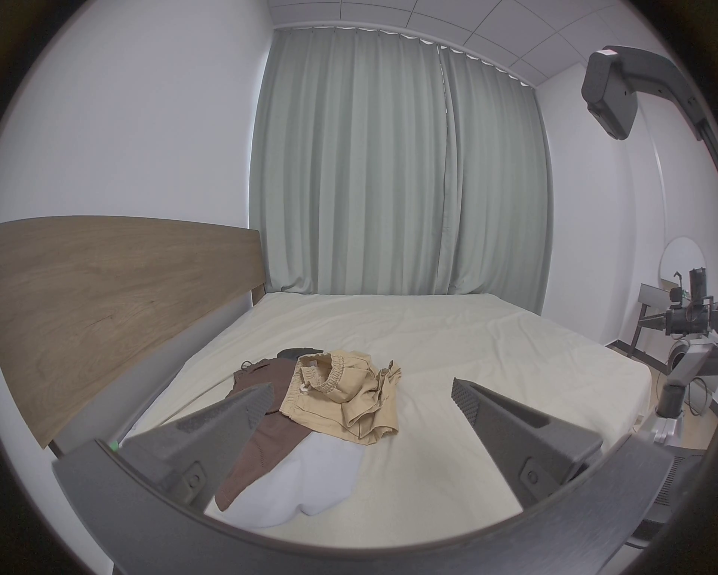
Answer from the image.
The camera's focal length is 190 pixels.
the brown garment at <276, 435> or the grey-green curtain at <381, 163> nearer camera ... brown garment
